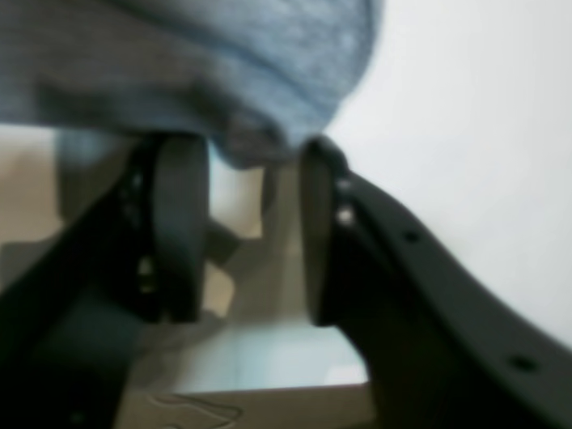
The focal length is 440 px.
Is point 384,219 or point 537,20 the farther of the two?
point 537,20

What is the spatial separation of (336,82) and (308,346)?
3.54 inches

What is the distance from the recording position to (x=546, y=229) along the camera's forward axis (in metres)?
0.165

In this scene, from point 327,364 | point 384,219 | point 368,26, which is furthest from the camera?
point 327,364

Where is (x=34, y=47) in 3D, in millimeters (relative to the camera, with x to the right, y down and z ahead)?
(-55, -37, 92)

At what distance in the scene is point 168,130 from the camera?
10.0cm

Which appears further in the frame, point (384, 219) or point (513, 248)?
point (513, 248)

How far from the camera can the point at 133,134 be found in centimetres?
9.9

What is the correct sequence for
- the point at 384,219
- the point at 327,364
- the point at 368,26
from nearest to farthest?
the point at 384,219, the point at 368,26, the point at 327,364

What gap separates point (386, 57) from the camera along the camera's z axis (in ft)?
0.397

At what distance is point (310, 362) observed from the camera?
160mm

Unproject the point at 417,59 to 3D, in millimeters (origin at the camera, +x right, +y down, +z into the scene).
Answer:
(36, -43, 124)

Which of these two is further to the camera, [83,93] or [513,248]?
[513,248]

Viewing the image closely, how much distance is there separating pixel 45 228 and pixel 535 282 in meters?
0.170

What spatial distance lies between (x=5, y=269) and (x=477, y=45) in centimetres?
14.4

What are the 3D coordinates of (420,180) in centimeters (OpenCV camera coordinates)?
(4.1, -1.1, 14.1)

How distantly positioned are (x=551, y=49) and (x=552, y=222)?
0.061m

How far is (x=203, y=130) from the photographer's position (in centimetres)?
10.2

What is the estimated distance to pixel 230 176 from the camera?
0.111 metres

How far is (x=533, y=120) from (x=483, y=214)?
3.3 cm

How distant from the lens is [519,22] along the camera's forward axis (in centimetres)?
12.8

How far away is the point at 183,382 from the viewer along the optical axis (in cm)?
14.8
